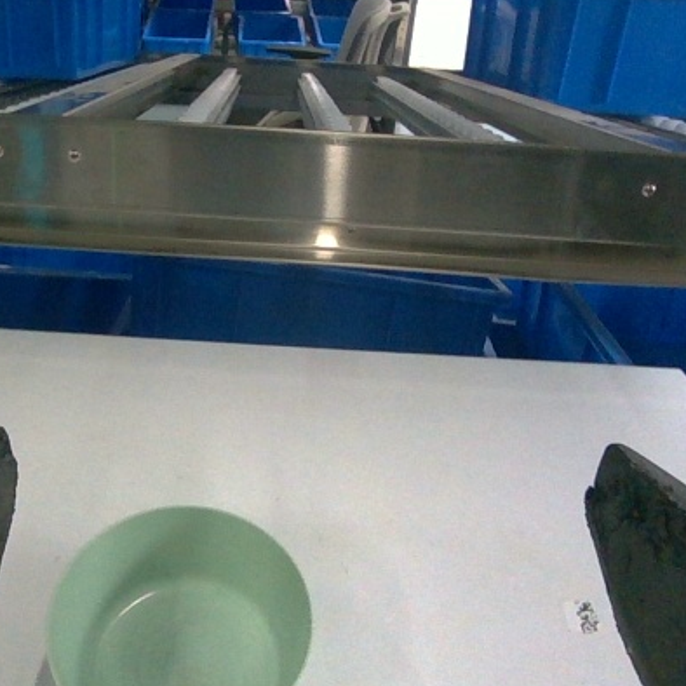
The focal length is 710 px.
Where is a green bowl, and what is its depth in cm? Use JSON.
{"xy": [181, 610], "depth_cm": 36.8}
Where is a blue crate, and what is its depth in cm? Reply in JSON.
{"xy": [620, 40], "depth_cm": 87.4}
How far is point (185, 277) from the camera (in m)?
0.812
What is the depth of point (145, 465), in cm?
45.8
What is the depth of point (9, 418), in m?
0.490
